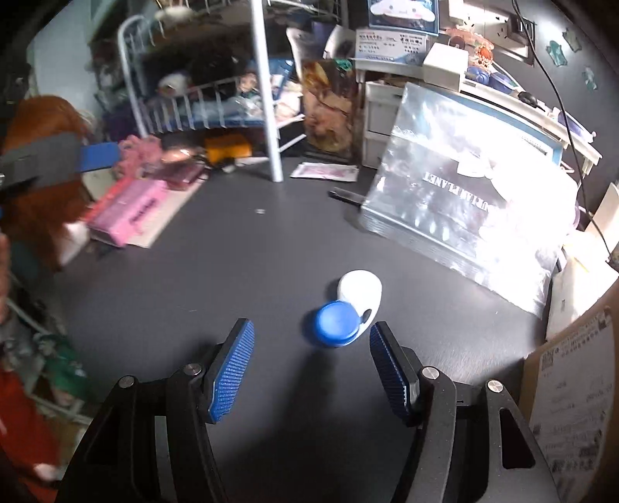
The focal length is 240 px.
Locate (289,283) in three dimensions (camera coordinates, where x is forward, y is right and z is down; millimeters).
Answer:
(192, -15, 16)

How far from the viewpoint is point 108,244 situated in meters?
0.246

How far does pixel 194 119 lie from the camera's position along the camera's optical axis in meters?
0.290

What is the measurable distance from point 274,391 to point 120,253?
0.258m

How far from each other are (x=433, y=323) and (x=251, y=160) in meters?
0.339

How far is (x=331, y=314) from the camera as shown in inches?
6.08

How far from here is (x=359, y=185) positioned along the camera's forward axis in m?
0.281

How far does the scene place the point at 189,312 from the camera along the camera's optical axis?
178 mm

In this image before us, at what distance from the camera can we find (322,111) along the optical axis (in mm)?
284

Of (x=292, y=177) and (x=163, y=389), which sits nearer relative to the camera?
(x=163, y=389)

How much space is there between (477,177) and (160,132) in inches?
20.02

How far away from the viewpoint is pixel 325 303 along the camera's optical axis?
0.179 meters

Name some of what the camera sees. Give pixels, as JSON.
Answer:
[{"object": "clear plastic bag", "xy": [465, 197]}]

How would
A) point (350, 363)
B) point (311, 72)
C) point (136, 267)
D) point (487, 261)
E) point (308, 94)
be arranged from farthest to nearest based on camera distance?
point (308, 94) > point (311, 72) > point (136, 267) > point (487, 261) > point (350, 363)

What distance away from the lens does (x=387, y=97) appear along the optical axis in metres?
0.225

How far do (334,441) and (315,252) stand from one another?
0.154 metres

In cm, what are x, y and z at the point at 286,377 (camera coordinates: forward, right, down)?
(14.3, -1.5, 7.4)
